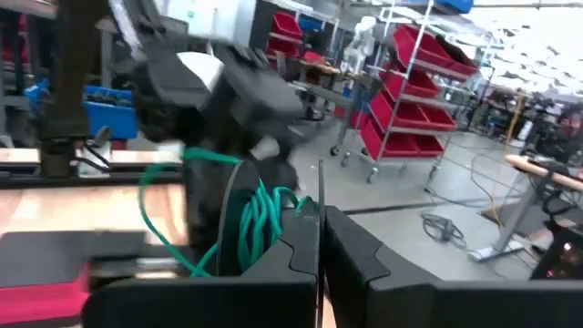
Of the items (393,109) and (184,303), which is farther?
(393,109)

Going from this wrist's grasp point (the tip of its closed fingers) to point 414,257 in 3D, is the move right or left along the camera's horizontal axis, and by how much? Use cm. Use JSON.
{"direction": "right", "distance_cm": 80.0}

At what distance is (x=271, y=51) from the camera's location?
4.150 m

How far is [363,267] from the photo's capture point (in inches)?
2.47

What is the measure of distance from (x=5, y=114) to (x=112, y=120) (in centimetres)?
79.2

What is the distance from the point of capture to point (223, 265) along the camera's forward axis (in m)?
0.116

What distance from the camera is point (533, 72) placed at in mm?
4351

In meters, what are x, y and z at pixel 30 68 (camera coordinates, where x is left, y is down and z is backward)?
(2.278, -0.843, -2.530)

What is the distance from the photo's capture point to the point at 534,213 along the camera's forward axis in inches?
88.14

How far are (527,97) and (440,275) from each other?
414.9 centimetres

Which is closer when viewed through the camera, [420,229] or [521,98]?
[420,229]

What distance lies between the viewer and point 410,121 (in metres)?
2.947

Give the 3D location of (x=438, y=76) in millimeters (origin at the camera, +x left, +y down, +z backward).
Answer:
(-1543, -940, -3095)

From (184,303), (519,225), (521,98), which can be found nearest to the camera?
(184,303)

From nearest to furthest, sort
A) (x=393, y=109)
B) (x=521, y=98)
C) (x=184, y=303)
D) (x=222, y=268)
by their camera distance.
(x=184, y=303)
(x=222, y=268)
(x=393, y=109)
(x=521, y=98)

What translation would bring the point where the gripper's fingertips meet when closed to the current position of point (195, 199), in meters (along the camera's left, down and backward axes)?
(0.089, 0.009, -0.129)

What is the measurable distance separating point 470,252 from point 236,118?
8.017 ft

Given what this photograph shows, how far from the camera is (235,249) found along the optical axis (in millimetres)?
124

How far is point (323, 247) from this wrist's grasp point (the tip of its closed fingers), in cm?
2.0

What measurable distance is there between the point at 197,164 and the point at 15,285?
0.748 feet

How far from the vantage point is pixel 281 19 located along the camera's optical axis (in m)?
4.291

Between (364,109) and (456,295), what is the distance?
3.404m

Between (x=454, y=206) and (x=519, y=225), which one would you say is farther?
(x=454, y=206)

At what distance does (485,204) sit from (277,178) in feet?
11.959

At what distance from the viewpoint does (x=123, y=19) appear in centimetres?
31.1

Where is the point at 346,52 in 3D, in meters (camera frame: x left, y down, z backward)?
(-0.598, -1.262, -3.265)

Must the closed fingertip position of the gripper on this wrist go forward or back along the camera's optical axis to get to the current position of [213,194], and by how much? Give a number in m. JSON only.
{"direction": "forward", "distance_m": 0.127}
